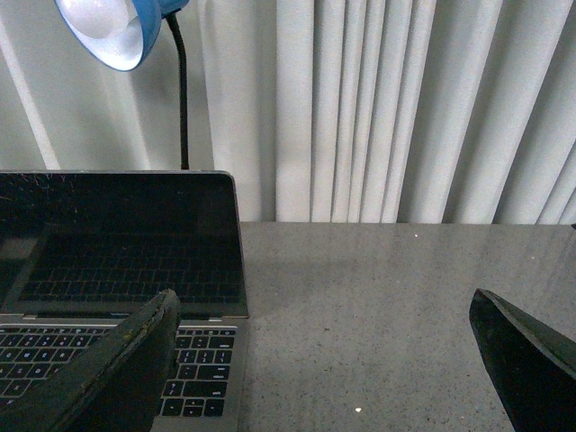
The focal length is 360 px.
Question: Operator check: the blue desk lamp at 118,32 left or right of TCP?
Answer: left

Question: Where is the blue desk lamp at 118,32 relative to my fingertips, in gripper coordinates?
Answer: 17.6 centimeters to the left, 5.5 centimeters up, 31.8 centimeters forward

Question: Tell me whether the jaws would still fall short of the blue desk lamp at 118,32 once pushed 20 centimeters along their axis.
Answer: yes

